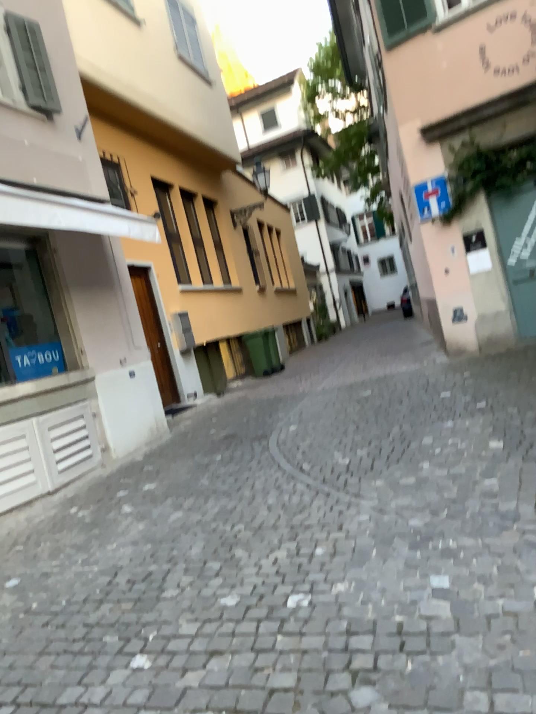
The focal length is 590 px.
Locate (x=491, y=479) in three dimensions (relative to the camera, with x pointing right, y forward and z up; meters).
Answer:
(1.36, 3.57, -0.79)

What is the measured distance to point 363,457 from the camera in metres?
4.61

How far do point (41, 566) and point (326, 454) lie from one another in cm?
224

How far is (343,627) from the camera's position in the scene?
2.43 meters

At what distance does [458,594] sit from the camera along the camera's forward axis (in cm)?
252

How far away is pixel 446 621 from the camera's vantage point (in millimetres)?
2352

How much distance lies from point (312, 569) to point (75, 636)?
118 cm

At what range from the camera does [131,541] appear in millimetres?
3826

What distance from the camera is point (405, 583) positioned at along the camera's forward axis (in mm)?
2689

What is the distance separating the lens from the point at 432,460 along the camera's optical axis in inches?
165

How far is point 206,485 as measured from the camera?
15.1 ft

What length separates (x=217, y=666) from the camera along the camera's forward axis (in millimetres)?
2271

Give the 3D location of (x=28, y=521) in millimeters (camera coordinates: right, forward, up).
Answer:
(-1905, 4719, -1377)

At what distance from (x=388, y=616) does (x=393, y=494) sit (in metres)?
1.40

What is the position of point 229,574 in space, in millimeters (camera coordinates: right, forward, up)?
(-197, 3094, -1180)

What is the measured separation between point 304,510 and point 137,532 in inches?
44.7
